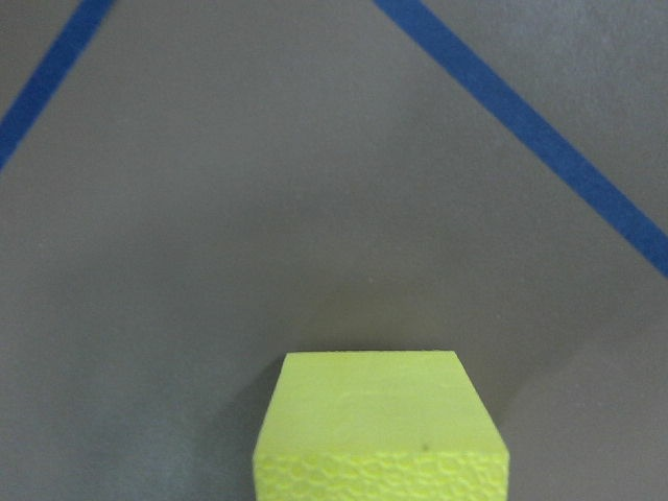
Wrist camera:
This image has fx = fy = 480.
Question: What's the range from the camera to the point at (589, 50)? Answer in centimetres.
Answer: 15.7 cm

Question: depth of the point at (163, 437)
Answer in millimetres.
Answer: 190 mm

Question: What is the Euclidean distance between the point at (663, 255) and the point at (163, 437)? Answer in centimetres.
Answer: 19.8 cm

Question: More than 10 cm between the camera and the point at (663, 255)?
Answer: Yes

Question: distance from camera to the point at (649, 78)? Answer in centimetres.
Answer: 15.8 cm

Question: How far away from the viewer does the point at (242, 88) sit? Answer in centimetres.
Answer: 16.6 cm

